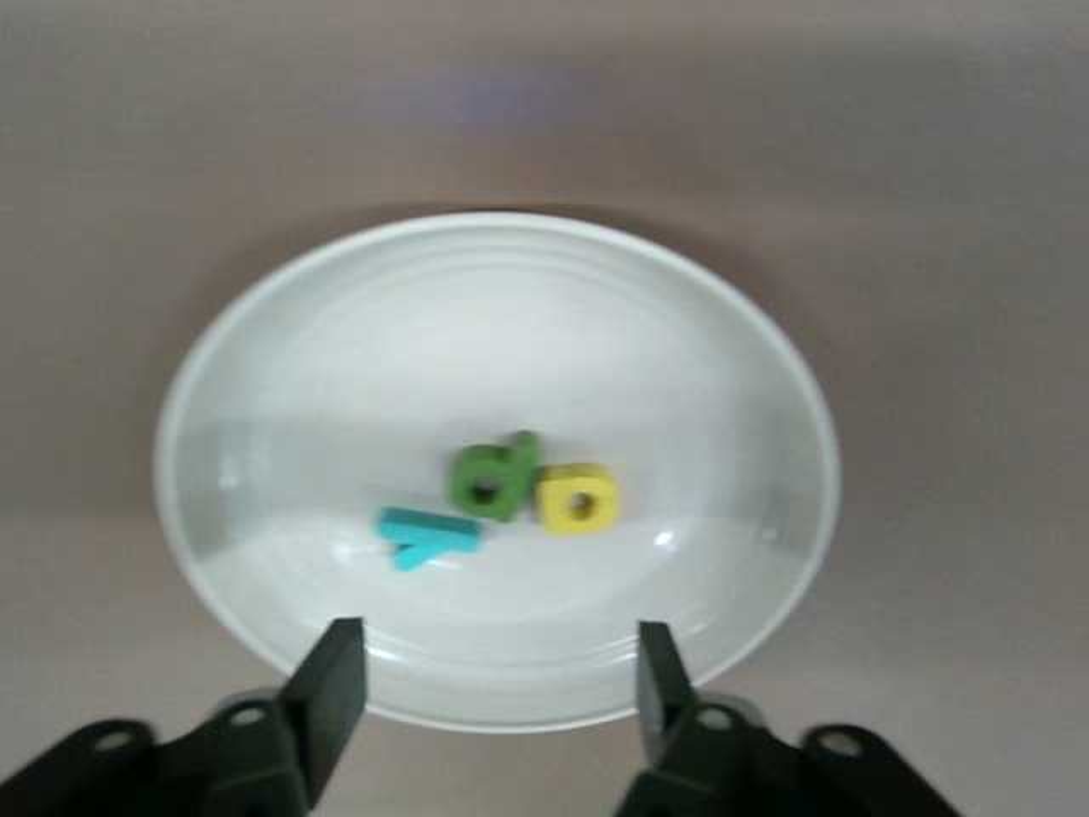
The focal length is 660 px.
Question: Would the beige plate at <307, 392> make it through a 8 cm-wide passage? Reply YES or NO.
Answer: NO

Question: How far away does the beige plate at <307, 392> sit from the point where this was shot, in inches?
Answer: Somewhere near 8 in.

